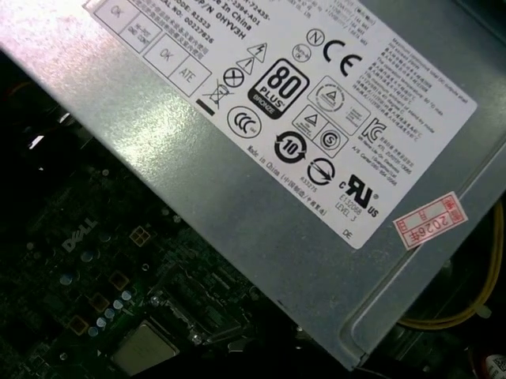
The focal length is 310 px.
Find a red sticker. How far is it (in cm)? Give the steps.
Pixel: (436, 217)
Endpoints: (400, 236), (461, 205)
Size in pixels = sqrt((461 - 400)^2 + (236 - 205)^2) = 68 px
Physical size: about 1.5 cm
Distance from the camera = focal length * physical size / size in pixels = 310 * 1.5 / 68 = 6.8 cm
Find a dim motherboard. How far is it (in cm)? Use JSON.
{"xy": [113, 287], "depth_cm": 19.8}
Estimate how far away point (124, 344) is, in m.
0.194
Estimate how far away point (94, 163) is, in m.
0.202
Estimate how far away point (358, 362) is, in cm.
6.5
